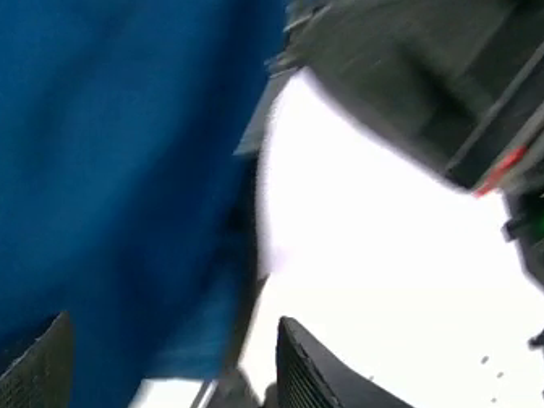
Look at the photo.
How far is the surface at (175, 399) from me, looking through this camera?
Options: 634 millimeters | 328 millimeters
634 millimeters
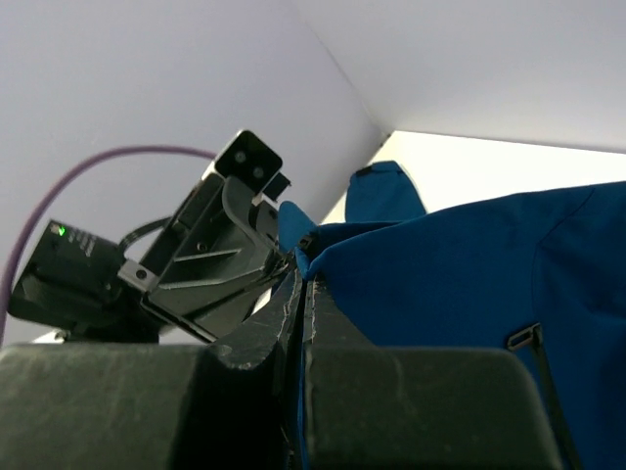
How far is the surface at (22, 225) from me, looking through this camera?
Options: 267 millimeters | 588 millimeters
588 millimeters
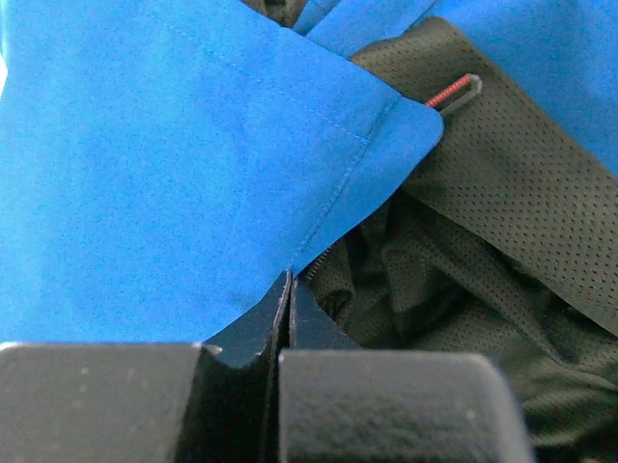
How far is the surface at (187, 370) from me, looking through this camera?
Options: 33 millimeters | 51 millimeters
33 millimeters
